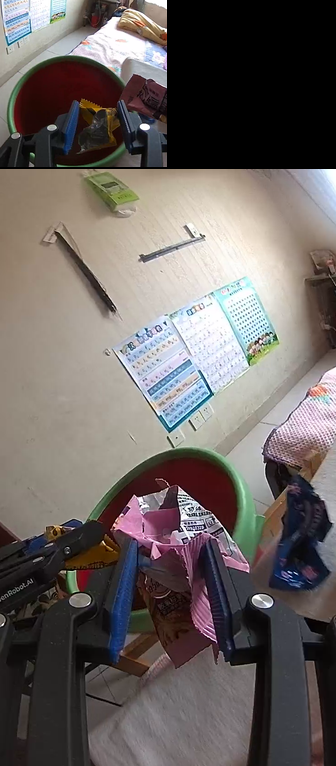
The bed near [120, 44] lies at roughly 116.3cm from the camera.
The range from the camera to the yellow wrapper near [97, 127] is 10.3cm.
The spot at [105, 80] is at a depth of 27.0cm.
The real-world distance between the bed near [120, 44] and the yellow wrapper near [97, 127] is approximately 119.5cm.
